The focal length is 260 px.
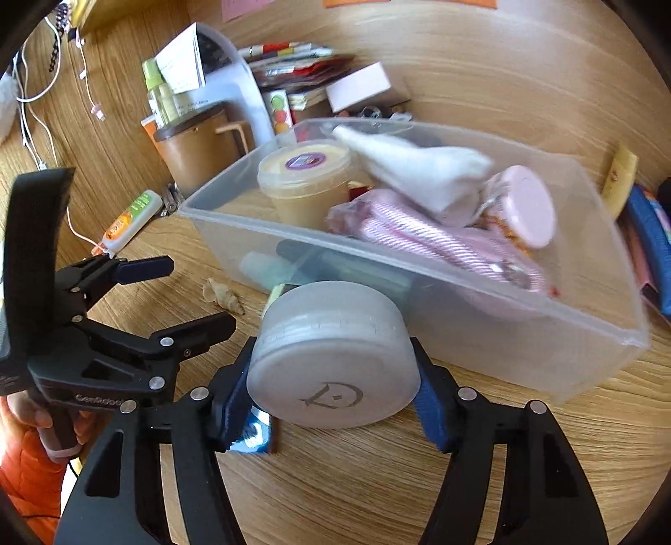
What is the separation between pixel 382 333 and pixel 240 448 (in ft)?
0.33

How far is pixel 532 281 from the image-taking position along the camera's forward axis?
8.8cm

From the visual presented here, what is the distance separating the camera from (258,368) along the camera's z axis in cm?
8.2

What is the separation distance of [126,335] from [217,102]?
0.27 meters

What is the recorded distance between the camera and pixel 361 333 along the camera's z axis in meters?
0.07

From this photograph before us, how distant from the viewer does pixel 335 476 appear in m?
0.10

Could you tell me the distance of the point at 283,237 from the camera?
0.349ft

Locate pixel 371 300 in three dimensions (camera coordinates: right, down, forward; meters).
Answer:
(0.013, 0.007, 0.086)

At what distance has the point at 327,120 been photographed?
0.700ft

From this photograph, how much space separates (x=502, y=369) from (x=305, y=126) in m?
0.25

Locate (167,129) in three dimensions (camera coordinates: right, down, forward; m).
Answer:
(-0.173, -0.156, 0.199)

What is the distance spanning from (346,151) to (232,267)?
4.47 inches

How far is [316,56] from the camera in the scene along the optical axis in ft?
0.66

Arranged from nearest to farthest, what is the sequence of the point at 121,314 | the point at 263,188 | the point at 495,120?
the point at 263,188, the point at 121,314, the point at 495,120

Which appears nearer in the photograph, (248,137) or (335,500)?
(335,500)

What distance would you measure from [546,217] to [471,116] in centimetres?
18.3

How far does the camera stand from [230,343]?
16.0 centimetres

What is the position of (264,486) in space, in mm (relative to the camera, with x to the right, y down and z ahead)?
(-35, 108, 99)

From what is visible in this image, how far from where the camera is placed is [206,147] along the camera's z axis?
0.738 feet

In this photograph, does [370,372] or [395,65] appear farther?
[395,65]

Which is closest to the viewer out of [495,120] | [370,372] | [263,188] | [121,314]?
[370,372]

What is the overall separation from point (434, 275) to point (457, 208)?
71 millimetres

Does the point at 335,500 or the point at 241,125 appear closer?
the point at 335,500
